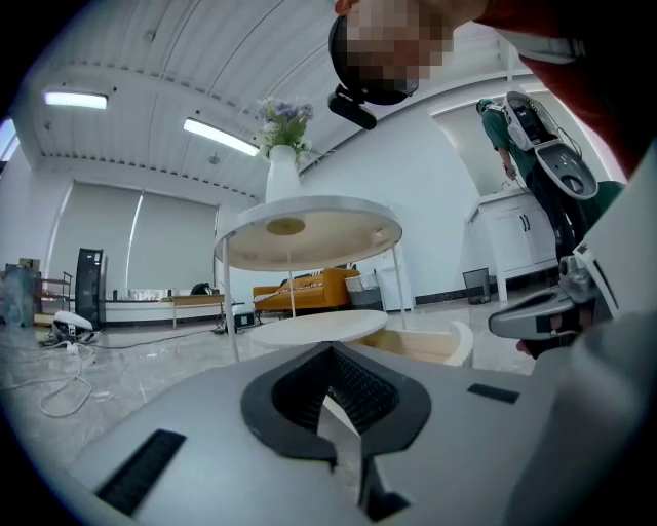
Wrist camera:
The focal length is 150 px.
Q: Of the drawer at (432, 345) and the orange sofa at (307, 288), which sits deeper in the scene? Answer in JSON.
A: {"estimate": "orange sofa"}
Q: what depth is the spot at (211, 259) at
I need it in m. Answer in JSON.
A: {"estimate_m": 2.91}
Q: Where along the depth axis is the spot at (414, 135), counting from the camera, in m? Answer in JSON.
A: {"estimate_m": 1.61}
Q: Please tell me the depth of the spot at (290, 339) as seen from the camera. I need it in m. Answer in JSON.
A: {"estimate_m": 0.32}
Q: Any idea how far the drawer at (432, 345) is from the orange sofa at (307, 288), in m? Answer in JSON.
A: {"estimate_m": 1.57}
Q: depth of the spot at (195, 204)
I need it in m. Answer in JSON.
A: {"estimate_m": 2.72}
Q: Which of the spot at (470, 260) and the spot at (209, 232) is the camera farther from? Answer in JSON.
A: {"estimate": "spot at (209, 232)"}
